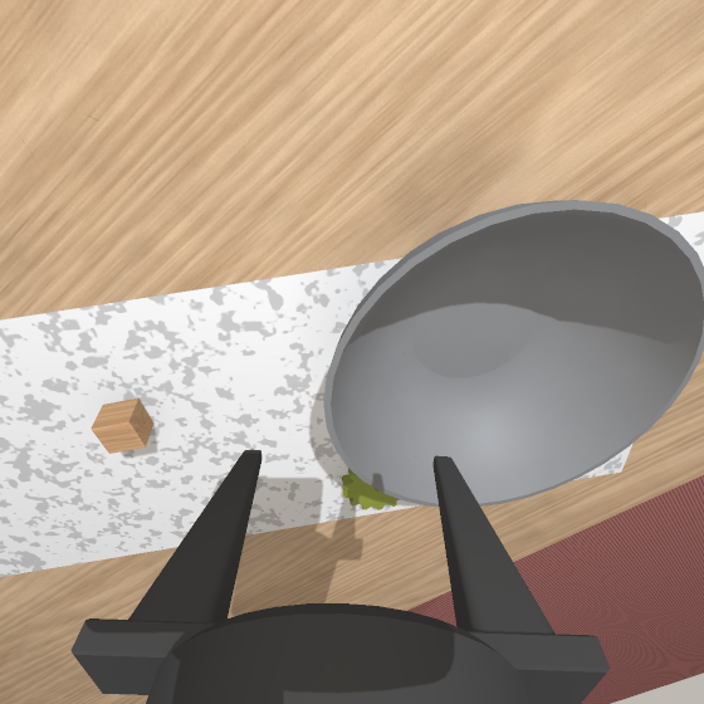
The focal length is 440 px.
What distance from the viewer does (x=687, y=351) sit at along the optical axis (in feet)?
0.63

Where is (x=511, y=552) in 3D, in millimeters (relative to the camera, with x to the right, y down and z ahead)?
(141, 178, 389)

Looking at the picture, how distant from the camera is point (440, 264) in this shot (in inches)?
8.05

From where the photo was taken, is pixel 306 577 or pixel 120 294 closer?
pixel 120 294

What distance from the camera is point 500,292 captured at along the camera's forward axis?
221 mm

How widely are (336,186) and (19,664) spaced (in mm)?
520

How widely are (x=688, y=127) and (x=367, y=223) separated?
0.467 ft

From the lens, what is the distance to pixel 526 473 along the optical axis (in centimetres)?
24.4

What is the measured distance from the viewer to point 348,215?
0.635 feet

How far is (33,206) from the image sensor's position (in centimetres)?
17.7

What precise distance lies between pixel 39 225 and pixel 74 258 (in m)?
0.02

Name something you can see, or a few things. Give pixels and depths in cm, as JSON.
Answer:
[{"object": "bowl", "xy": [517, 351], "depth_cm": 24.5}, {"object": "block", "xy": [122, 425], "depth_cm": 22.3}]

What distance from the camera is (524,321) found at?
0.23 metres

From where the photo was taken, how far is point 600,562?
1.94m

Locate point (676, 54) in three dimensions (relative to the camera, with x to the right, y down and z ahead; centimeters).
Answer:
(12.6, -11.6, 17.1)

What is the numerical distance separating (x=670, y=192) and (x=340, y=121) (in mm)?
158

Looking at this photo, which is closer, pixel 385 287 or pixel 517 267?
pixel 385 287

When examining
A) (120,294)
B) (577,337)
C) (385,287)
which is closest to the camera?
(385,287)
